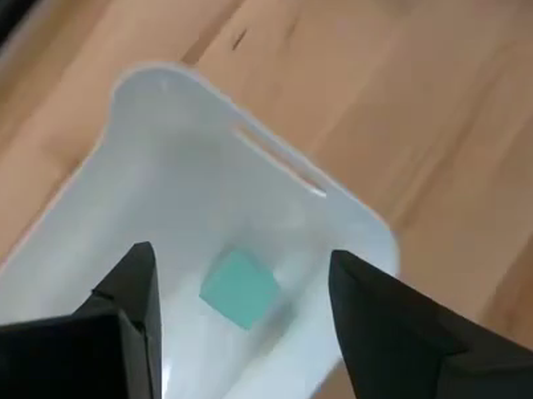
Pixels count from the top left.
breadth of the teal block - 4.0 centimetres
the teal block distance from lens - 23.3 centimetres
